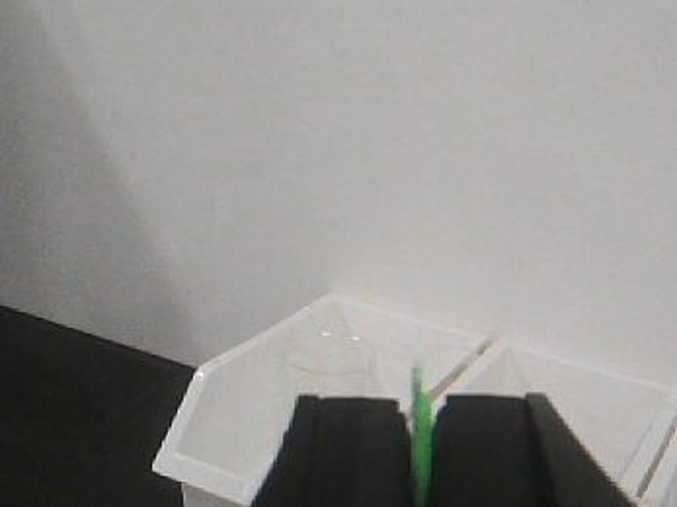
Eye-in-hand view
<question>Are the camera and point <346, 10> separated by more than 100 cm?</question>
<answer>No</answer>
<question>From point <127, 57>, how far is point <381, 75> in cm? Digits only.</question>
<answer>27.0</answer>
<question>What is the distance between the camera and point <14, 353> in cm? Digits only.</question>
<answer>98.7</answer>
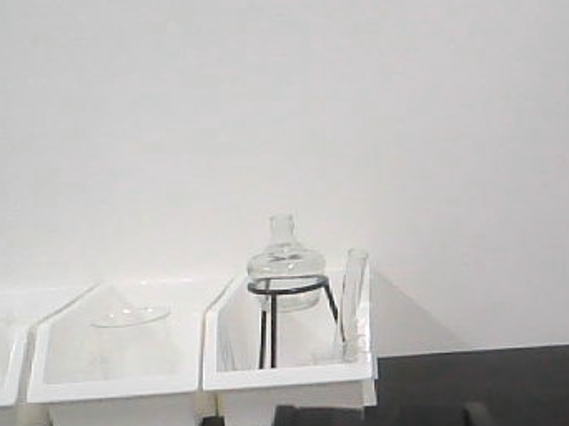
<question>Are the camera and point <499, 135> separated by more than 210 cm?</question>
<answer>No</answer>
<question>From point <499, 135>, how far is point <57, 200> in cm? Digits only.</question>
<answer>51.0</answer>
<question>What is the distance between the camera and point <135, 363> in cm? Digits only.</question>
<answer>79.3</answer>
